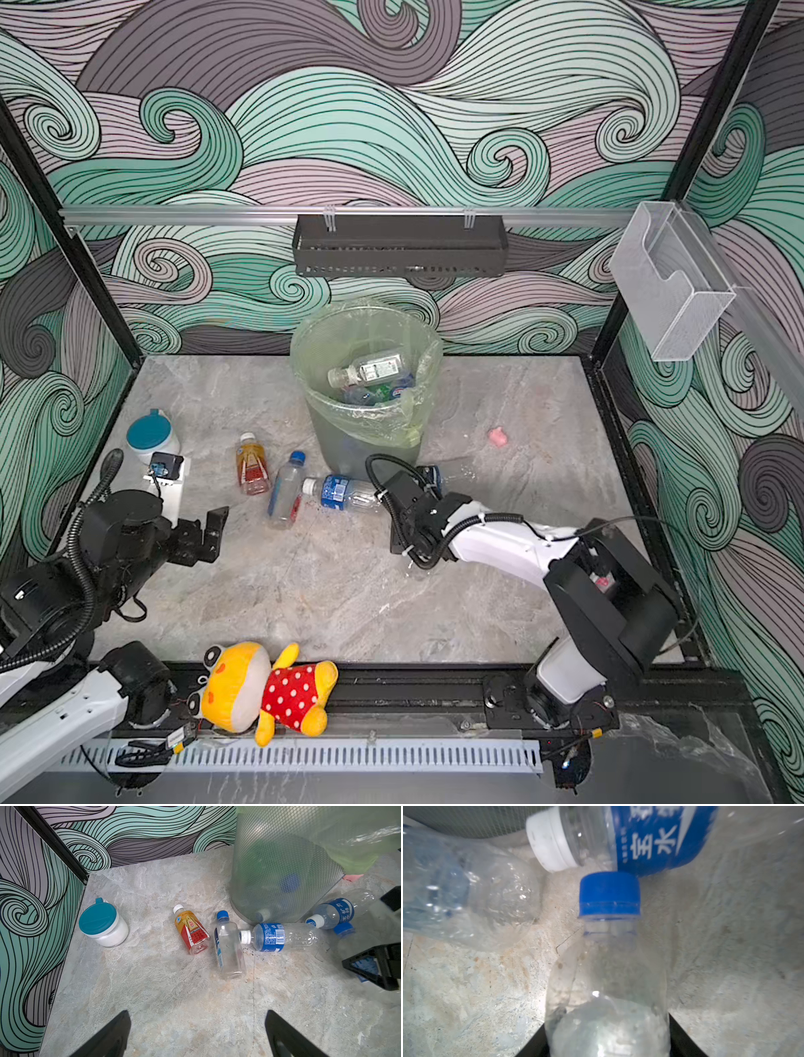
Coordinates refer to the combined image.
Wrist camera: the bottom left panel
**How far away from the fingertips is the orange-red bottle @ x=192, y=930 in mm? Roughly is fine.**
237

